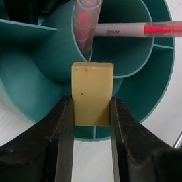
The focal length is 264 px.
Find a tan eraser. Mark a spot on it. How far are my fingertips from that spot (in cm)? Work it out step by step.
Where the fingertips would meet: at (94, 102), depth ≈ 14.9 cm
Tan eraser: at (93, 90), depth ≈ 14.0 cm
Forward = object depth - fingertip depth = 14.0 - 14.9 = -0.9 cm
Right of the fingertips ≈ 0.0 cm
Down from the fingertips ≈ -0.7 cm
Straight-line distance = √(forward² + right² + down²) = √((-0.9)² + 0.0² + (-0.7)²) = 1.1 cm
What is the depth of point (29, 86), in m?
0.23
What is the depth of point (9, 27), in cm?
16.6
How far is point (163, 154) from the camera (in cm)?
3.6
